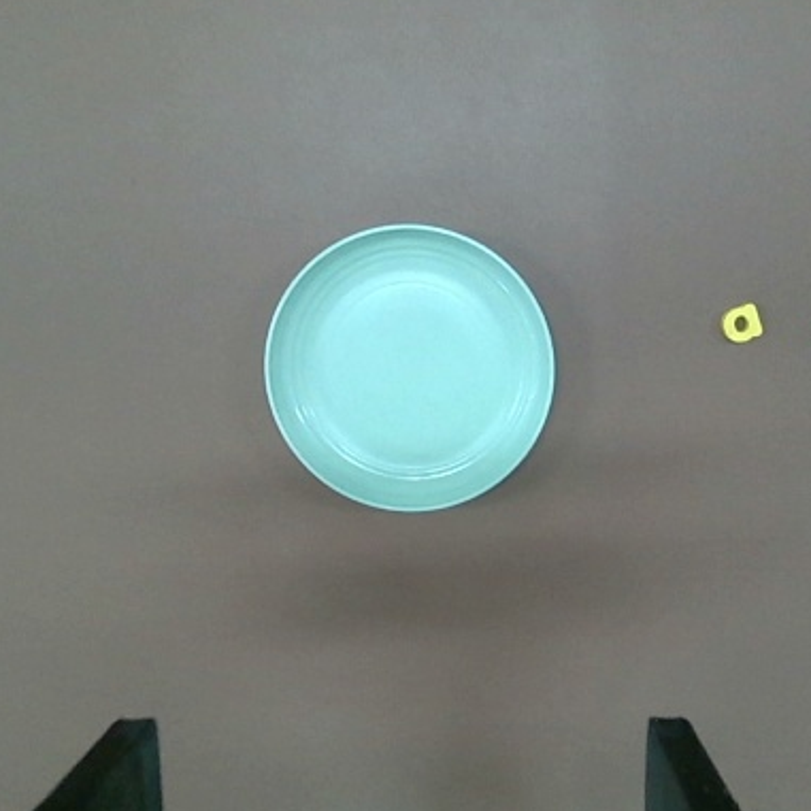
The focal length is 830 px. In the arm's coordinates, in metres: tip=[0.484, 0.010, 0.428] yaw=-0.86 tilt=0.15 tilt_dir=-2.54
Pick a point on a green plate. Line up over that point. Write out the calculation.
Green plate: pixel (411, 360)
Spot straight below the gripper: (452, 371)
Gap right in the picture ~ -0.028 m
Gap up in the picture ~ 0.009 m
Picture right, in the arm's axes = (cos(yaw), sin(yaw)) = (cos(-0.86), sin(-0.86)) = (0.652, -0.758)
Picture up, in the arm's axes = (-sin(yaw), cos(yaw)) = (0.758, 0.652)
Move = gap right * picture right + gap up * picture up = -0.028 * (0.652, -0.758) + 0.009 * (0.758, 0.652) = (-0.011, 0.027) m
Target = tip + move = (0.484, 0.010) + (-0.011, 0.027) = (0.473, 0.037) m
Distance to move = sqrt((-0.011)**2 + 0.027**2) = 0.029 m
Lined up already (within 0.02 m)? 0.029 >= 0.02, so no
